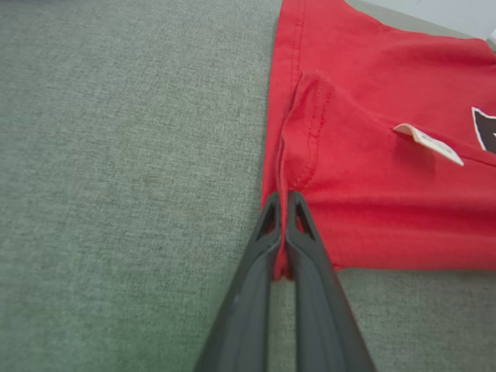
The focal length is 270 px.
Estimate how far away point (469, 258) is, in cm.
11.8
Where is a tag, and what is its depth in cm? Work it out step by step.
Location: (428, 143)
Edges: (397, 125), (460, 159)
Span in the image = √((460 − 397)² + (159 − 125)²) = 72 px
True span ≈ 3.6 cm
Distance = focal length × true span / span in the image = 270 × 3.6 / 72 = 13.5 cm
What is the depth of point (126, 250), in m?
0.10
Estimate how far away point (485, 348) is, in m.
0.11
